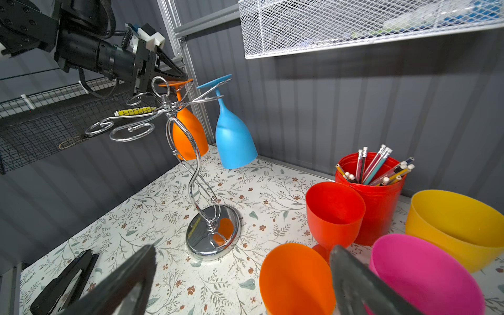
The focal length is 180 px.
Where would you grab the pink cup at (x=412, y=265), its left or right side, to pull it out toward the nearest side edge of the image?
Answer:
right
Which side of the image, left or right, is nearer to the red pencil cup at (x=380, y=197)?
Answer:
right
